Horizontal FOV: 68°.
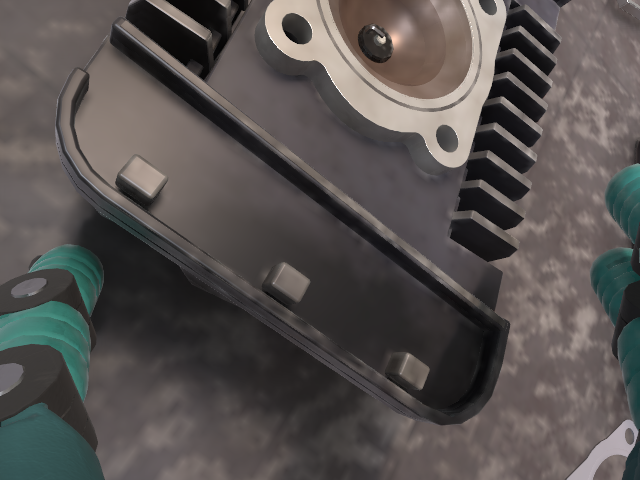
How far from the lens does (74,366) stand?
0.09m

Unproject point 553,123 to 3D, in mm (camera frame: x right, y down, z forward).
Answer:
(155, -77, 315)

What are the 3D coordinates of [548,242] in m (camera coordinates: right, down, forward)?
(0.139, 0.002, 0.289)

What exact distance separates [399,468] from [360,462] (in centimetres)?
2.1

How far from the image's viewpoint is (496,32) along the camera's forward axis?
6.73 inches

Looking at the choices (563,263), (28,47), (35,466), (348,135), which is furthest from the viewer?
(563,263)

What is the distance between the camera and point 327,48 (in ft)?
0.44

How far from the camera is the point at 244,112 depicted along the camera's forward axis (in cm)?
12.6

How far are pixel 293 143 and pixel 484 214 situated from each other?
7.6cm

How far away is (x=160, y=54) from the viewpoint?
110 mm

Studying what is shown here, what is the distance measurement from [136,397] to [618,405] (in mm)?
279

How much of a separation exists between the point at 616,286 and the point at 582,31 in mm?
318

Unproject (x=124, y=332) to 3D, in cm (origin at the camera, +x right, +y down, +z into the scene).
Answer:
(-7.0, 3.3, 17.0)

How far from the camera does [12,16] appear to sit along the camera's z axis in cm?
17.3

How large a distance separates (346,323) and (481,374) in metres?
0.05

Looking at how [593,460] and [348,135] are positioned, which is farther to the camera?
[593,460]

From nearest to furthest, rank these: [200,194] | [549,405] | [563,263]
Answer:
[200,194]
[549,405]
[563,263]

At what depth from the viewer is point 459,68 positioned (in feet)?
0.53

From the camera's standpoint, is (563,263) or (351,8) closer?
(351,8)

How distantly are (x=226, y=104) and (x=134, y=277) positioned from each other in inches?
3.48

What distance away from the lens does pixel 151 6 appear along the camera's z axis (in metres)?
0.11

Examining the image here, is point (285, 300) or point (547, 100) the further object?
point (547, 100)

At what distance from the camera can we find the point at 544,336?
0.27 meters
